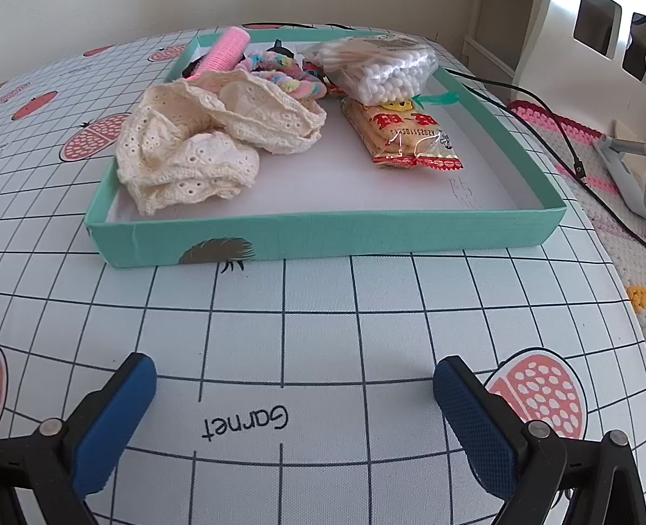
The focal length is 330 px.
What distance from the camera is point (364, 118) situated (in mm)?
181

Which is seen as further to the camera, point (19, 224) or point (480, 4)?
point (480, 4)

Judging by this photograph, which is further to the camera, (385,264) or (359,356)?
(385,264)

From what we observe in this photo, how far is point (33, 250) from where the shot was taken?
0.14m

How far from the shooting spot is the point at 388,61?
0.16 meters

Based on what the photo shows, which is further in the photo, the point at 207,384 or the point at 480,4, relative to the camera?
the point at 480,4

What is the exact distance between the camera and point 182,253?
4.97 inches

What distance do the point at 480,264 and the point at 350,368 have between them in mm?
89

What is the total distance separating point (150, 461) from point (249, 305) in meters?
0.07

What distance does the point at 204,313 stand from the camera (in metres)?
0.13

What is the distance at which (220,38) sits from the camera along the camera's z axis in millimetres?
203

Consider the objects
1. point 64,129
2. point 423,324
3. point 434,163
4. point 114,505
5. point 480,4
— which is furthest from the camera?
point 480,4

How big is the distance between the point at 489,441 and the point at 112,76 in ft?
1.45

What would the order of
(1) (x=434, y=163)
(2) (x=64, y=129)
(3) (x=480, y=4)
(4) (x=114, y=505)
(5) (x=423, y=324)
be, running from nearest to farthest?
(4) (x=114, y=505), (5) (x=423, y=324), (1) (x=434, y=163), (2) (x=64, y=129), (3) (x=480, y=4)

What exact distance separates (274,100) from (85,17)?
595 mm

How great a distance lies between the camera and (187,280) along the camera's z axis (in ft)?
0.44

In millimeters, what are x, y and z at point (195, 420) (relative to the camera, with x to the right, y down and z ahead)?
(-43, 55, 100)

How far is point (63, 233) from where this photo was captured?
0.475 feet

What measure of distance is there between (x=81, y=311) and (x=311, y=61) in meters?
0.20

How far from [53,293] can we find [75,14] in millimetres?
624

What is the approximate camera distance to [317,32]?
31.9cm

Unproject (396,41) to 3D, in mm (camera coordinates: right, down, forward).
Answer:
(52, -145, 183)

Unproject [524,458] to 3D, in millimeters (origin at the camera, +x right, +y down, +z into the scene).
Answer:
(48, 45, 57)
